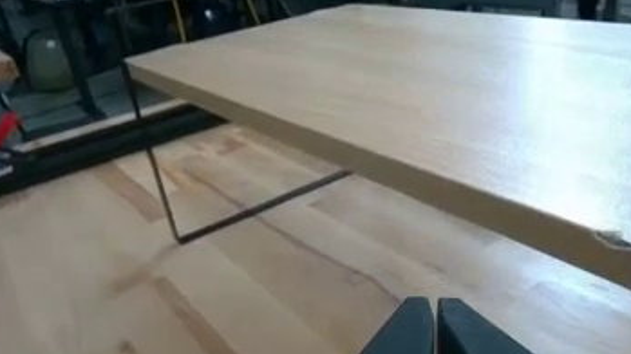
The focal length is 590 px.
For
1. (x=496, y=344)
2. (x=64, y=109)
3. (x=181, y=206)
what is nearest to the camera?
(x=496, y=344)

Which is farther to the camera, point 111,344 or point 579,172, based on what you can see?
point 111,344

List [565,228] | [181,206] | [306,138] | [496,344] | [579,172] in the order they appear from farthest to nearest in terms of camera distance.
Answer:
1. [181,206]
2. [306,138]
3. [579,172]
4. [565,228]
5. [496,344]

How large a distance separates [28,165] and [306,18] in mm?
372

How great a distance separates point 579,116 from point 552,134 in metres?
0.020

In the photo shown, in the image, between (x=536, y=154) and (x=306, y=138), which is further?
(x=306, y=138)

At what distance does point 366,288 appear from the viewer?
379mm

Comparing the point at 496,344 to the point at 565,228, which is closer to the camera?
the point at 496,344

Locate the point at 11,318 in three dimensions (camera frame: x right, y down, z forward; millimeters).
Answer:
(-205, 98, 421)

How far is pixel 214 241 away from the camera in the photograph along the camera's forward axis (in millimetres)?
476

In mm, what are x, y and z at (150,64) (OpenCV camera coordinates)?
(-104, -72, 403)

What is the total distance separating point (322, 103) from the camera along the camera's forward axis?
257 millimetres

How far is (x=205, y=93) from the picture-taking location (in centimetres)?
31.4

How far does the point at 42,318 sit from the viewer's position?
0.416 m

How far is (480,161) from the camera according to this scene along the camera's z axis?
0.575ft

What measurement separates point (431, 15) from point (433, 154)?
0.820ft

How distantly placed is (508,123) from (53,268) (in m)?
0.399

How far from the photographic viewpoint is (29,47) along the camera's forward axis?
472.5 centimetres

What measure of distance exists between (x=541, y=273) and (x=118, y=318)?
27.7 centimetres

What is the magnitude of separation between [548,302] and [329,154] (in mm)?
189

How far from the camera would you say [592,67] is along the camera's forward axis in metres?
0.246

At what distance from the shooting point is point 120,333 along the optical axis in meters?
0.383

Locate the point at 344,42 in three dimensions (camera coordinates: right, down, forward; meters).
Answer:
(0.019, -0.082, 0.370)
